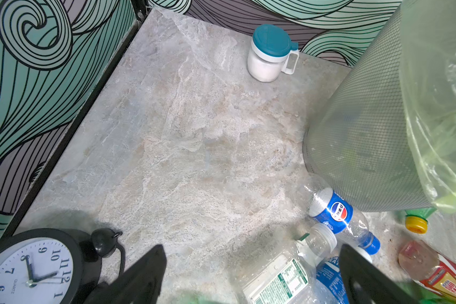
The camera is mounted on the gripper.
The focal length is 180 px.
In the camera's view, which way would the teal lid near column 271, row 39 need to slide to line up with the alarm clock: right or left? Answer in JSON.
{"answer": "left"}
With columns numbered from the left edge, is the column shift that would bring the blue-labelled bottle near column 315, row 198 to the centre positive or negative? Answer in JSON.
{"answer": "negative"}
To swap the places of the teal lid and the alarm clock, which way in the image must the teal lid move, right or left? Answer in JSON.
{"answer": "left"}
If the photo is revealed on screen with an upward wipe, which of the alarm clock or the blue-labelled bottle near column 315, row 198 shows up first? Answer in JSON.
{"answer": "the alarm clock"}
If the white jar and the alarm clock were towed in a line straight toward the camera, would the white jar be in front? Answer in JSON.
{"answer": "no"}
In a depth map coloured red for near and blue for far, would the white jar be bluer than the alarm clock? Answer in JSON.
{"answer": "yes"}
